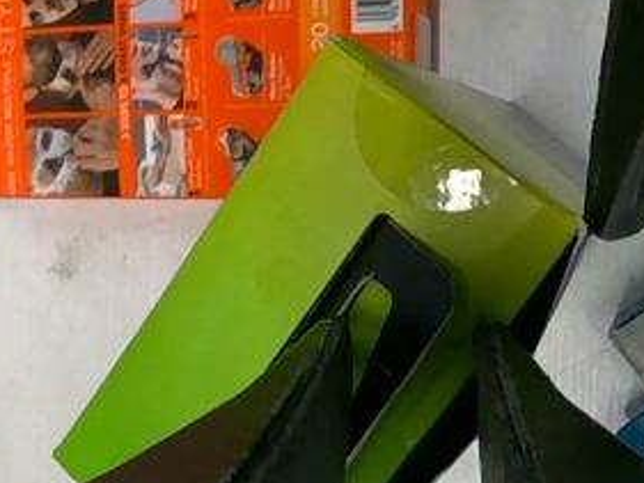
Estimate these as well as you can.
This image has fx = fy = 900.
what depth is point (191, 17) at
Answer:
33.9 cm from the camera.
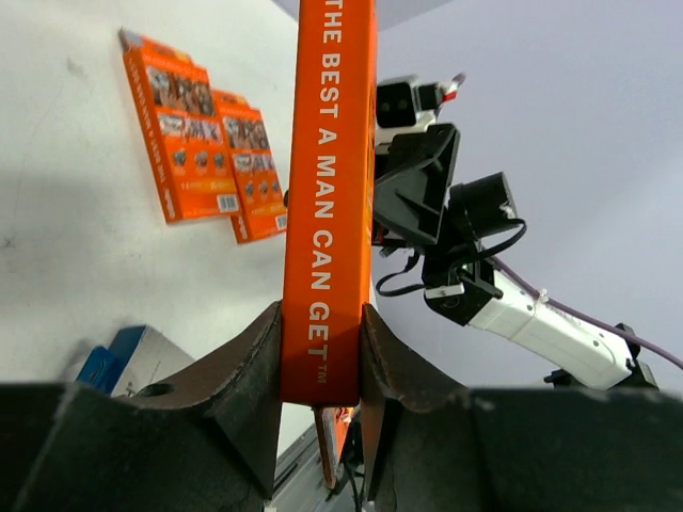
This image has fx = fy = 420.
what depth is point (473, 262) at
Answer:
43.9 cm from the camera.
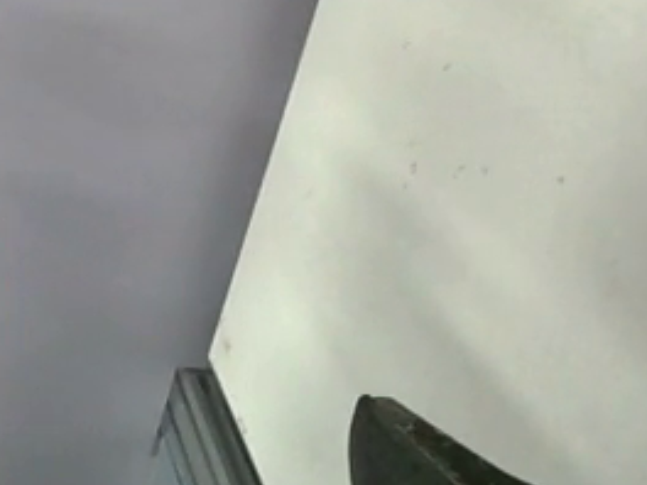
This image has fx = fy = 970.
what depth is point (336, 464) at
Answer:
52.6 cm from the camera.
